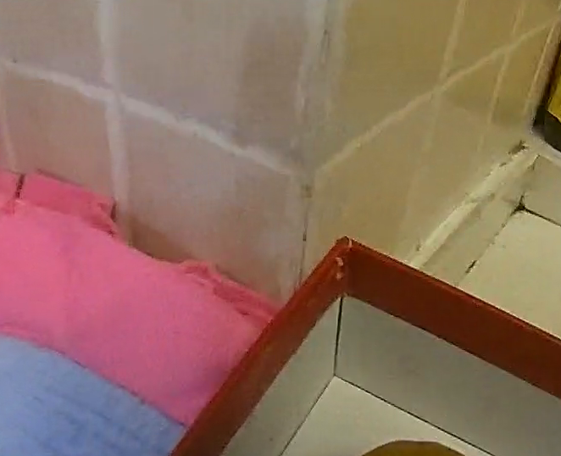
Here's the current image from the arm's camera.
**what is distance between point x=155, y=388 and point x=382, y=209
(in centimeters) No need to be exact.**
10 cm.

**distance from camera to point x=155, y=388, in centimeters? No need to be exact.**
19 cm.

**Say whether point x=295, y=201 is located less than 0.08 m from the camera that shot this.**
No.

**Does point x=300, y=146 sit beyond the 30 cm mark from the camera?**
No.

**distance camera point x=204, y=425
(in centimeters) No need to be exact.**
14 cm.

